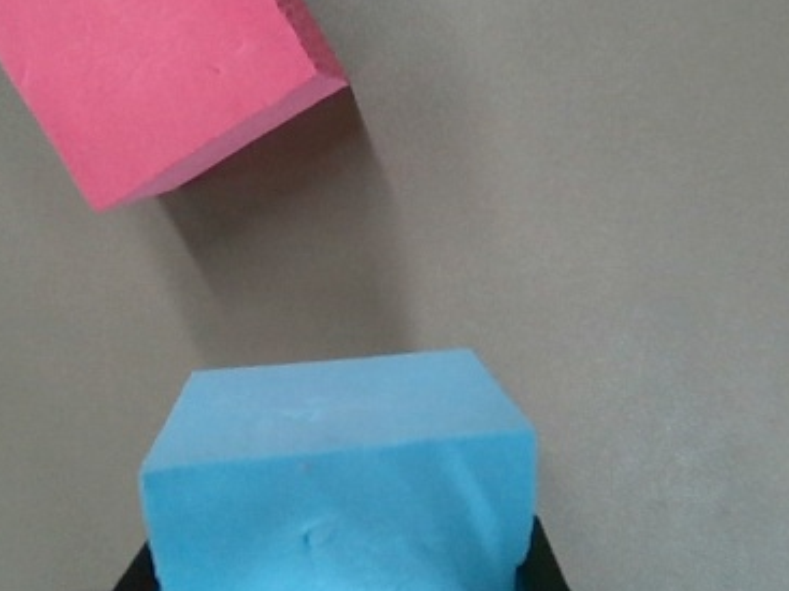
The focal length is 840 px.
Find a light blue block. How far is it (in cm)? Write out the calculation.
Location: (338, 506)
Endpoints: (155, 561), (519, 561)
Size in the image = 519 - 155 = 364 px
True size ~ 5.7 cm
Depth = focal length * true size / size in the image = 840 * 5.7 / 364 = 13.2 cm
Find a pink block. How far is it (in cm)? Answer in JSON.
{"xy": [142, 16], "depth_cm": 18.2}
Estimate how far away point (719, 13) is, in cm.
23.2
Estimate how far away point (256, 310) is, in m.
0.255
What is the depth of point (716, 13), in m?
0.232
